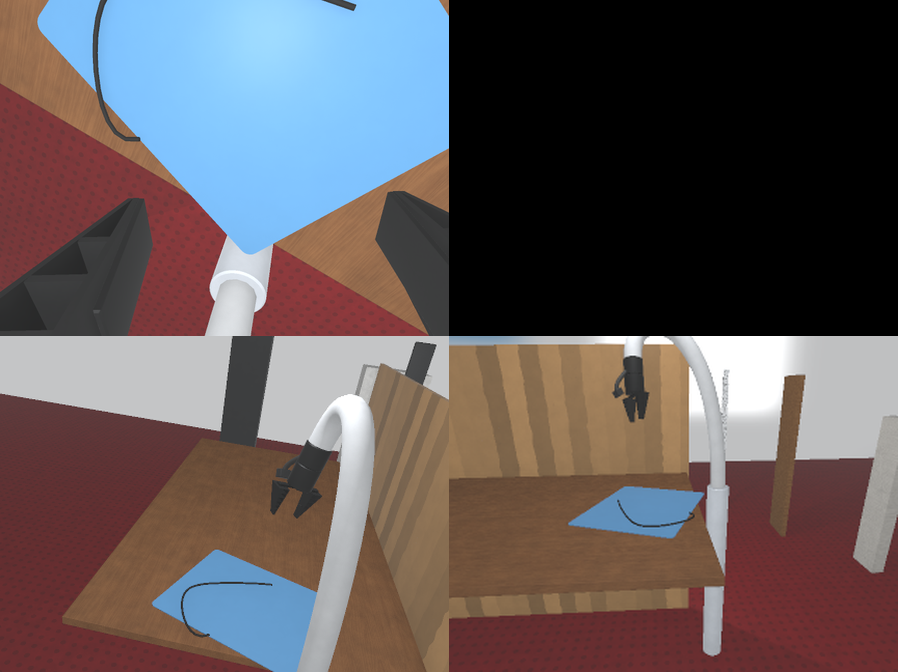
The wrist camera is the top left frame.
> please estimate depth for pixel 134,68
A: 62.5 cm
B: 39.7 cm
B: 39.7 cm
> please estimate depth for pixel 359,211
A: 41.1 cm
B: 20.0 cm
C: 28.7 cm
A: 41.1 cm
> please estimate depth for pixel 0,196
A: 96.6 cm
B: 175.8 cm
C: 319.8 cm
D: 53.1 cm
B: 175.8 cm
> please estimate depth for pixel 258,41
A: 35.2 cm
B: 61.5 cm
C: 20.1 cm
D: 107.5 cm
A: 35.2 cm
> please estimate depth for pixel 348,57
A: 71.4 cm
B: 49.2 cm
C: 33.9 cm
C: 33.9 cm
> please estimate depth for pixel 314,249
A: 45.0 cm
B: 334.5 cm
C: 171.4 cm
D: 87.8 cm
A: 45.0 cm
